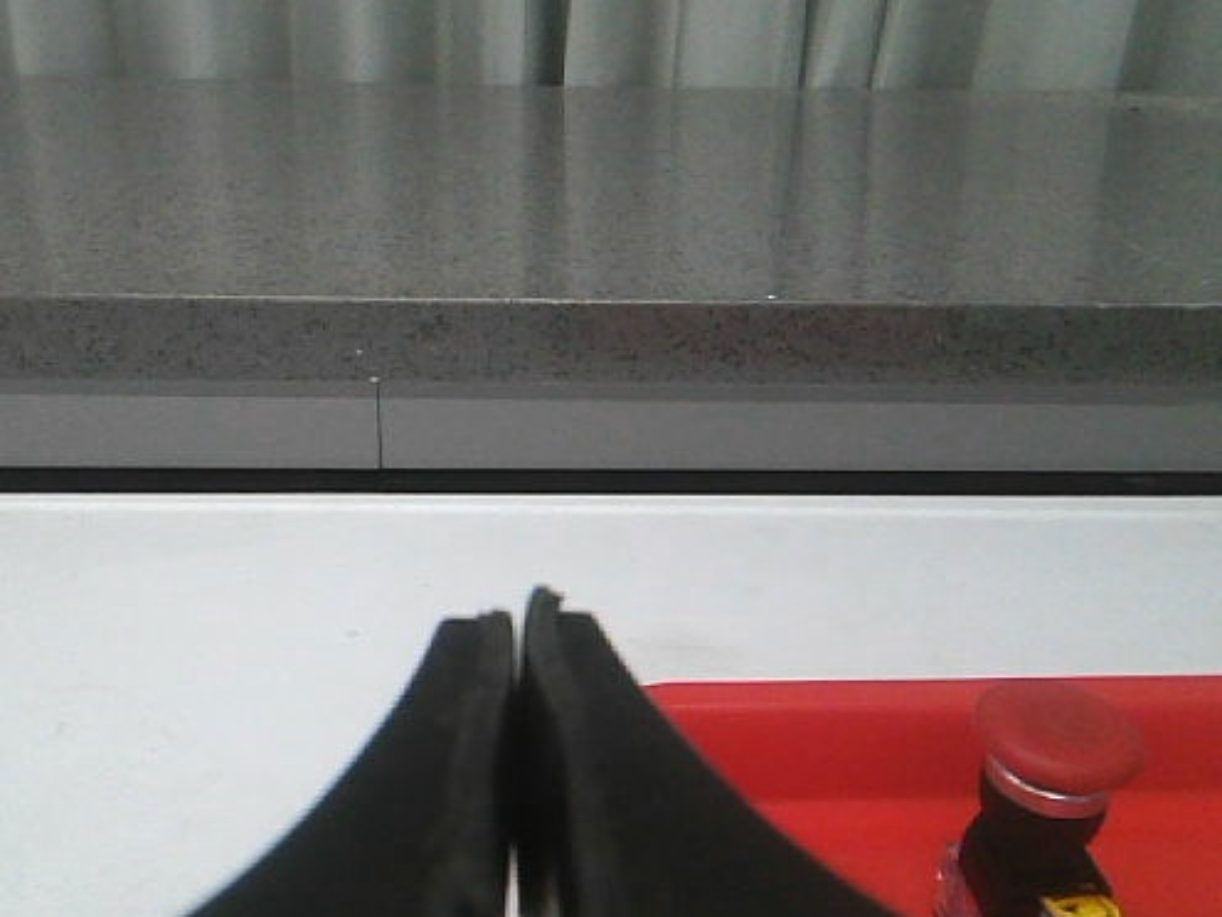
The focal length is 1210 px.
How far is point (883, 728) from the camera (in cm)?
37.8
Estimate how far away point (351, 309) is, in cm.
53.1
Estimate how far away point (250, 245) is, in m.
0.61
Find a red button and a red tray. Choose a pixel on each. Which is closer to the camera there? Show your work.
Red button: pixel (1045, 728), depth: about 29.2 cm
Red tray: pixel (861, 770), depth: about 37.8 cm
Comparison: 29.2 < 37.8
Closer to the camera: red button
